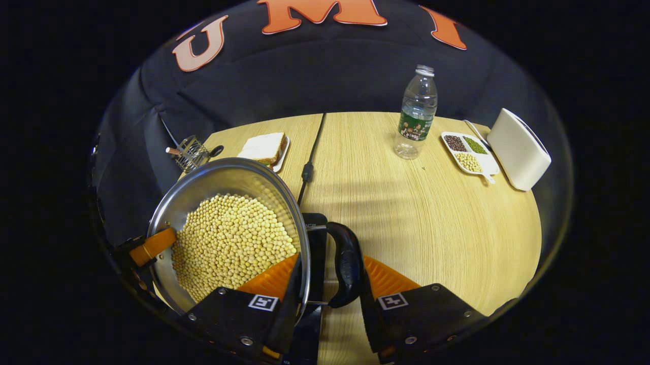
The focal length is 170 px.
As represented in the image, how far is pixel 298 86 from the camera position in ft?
1.40

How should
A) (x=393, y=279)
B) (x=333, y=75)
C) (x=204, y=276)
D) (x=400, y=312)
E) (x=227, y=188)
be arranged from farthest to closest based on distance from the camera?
(x=333, y=75) → (x=227, y=188) → (x=204, y=276) → (x=393, y=279) → (x=400, y=312)

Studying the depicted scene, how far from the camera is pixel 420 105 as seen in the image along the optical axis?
0.18m

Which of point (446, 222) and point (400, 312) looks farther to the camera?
point (446, 222)

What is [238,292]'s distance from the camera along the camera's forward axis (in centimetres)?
6.5

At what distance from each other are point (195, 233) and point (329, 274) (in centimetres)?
20.2

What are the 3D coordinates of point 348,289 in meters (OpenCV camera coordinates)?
(0.018, 0.069, 0.095)

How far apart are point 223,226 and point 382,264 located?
19.9cm

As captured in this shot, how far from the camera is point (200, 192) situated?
0.672 feet

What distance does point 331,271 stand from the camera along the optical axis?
198mm

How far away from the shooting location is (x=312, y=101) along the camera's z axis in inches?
18.84

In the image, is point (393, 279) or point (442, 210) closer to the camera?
point (393, 279)

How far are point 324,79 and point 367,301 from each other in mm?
591

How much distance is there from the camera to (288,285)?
87 millimetres

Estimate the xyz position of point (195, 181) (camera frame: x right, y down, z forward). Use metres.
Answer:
(-0.182, -0.028, 0.190)

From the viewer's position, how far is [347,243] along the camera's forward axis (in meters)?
0.12

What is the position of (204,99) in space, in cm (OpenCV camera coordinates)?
(-44.7, -43.0, 41.0)

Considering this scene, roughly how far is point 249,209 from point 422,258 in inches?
9.85

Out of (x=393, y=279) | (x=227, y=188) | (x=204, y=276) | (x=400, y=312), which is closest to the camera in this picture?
(x=400, y=312)

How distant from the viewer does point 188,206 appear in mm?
202

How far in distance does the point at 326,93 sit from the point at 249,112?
0.29m

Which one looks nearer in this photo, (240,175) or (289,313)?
(289,313)

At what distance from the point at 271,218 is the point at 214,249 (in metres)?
0.09
